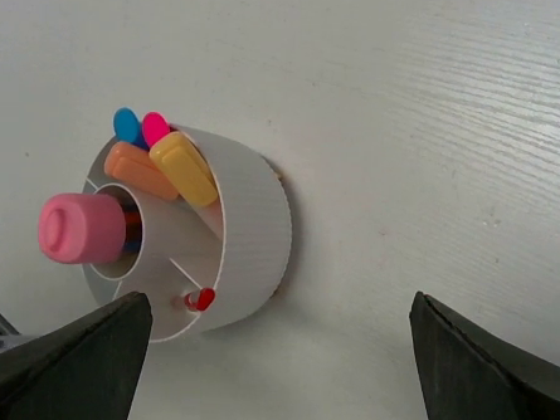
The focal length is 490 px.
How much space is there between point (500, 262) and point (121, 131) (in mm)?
247

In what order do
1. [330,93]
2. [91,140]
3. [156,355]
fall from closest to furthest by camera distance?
[330,93] < [156,355] < [91,140]

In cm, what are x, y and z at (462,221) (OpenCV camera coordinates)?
(11.5, 0.8, 30.6)

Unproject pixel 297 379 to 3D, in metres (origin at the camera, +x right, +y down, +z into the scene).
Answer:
(0.014, 0.131, 0.372)

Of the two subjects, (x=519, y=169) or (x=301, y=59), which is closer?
(x=519, y=169)

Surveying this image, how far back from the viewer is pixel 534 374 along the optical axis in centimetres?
8.3

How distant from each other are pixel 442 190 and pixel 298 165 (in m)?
0.112

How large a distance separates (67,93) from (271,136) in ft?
0.928

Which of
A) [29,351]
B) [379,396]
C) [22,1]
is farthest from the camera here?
[22,1]

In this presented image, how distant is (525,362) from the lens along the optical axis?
8.9 centimetres

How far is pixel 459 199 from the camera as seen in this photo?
0.308 m

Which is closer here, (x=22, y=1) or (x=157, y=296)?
(x=157, y=296)

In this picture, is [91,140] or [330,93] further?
[91,140]

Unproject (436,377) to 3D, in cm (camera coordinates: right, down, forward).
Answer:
(4.0, 4.3, 12.2)

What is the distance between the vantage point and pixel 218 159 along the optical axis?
31.4 cm

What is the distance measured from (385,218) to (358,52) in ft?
0.390

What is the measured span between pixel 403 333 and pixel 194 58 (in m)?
0.293

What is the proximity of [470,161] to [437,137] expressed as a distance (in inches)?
1.06

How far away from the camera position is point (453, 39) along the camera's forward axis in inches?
12.40

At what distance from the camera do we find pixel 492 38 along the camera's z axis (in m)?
0.301

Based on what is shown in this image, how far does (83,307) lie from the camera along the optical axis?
0.530 m

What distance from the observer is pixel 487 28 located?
303mm

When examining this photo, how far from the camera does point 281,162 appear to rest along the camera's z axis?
0.388 metres
